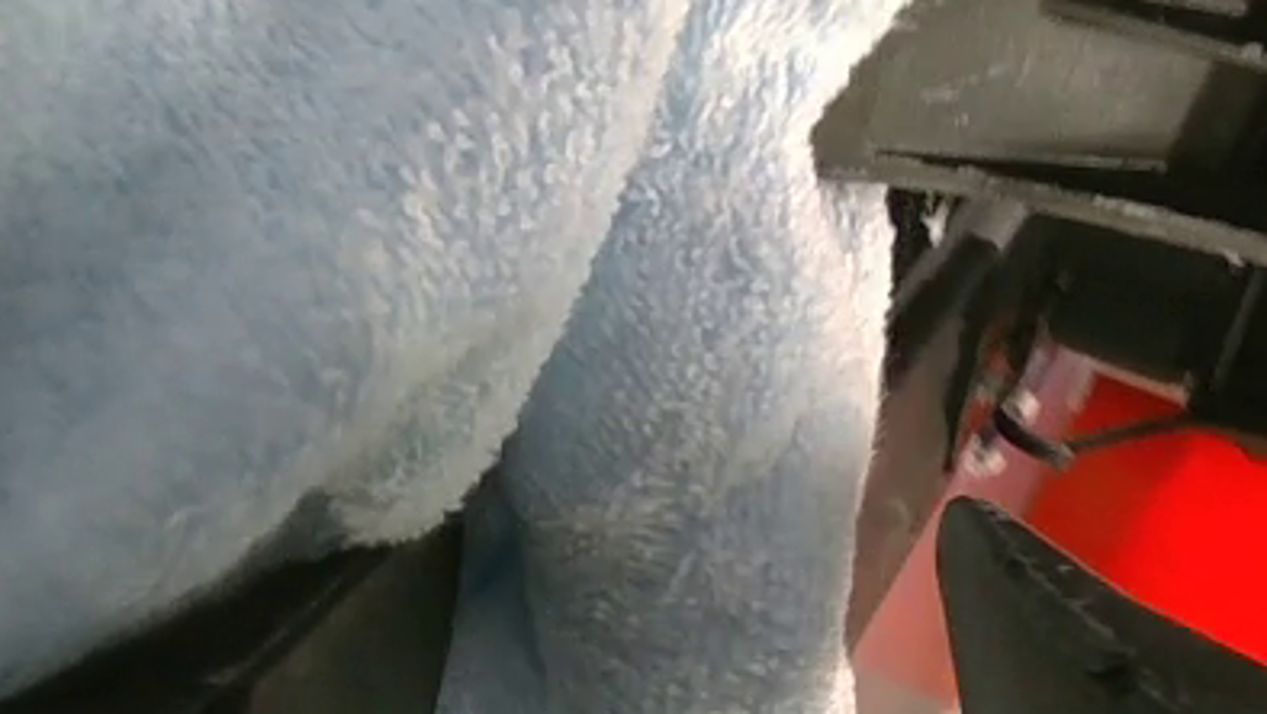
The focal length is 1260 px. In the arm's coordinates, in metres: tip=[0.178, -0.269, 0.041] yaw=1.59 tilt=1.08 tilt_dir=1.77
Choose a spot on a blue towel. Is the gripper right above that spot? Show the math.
Blue towel: pixel (268, 20)
Spot straight below the gripper: (689, 518)
Offset right in the image ~ -0.034 m
Offset up in the image ~ 0.074 m
Image right, in the arm's axes = (cos(yaw), sin(yaw)) = (cos(1.59), sin(1.59)) = (-0.019, 1.000)
Image up, in the arm's axes = (-sin(yaw), cos(yaw)) = (-1.000, -0.019)
Move = offset right * image right + offset up * image up = -0.034 * (-0.019, 1.000) + 0.074 * (-1.000, -0.019) = (-0.073, -0.035) m
Goal = tip + move = (0.178, -0.269) + (-0.073, -0.035) = (0.105, -0.304) m
Length of the move = sqrt((-0.073)**2 + (-0.035)**2) = 0.081 m
Lined up (within 0.02 m)? 0.081 >= 0.02, so no
